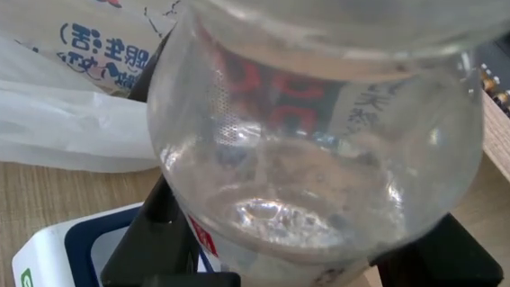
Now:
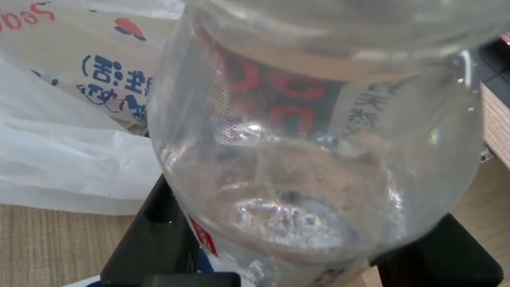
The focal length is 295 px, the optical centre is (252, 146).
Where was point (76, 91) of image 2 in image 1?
[57, 58]
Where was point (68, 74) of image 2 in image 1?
[48, 42]
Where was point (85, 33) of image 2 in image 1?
[61, 1]
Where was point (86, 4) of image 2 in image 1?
out of view
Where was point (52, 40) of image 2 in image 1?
[29, 8]
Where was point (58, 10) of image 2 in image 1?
out of view
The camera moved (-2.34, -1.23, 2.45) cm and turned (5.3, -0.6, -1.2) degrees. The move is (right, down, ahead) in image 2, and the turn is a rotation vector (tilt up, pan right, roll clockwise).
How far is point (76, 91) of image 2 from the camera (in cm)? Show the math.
Same point in image 1: (57, 58)
Lens distortion: small
Corrected for the turn = (57, 58) rotated by (-5.3, 0.6, 1.2) degrees = (67, 84)
Parallax in x = 67 - 76 = -9 px, too small to triangulate
Depth ≈ 25.5 cm
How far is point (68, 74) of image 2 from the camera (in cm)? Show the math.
Same point in image 1: (48, 42)
Lens distortion: small
Corrected for the turn = (48, 42) rotated by (-5.3, 0.6, 1.2) degrees = (60, 68)
Parallax in x = 60 - 68 = -8 px, too small to triangulate
Depth ≈ 24.6 cm
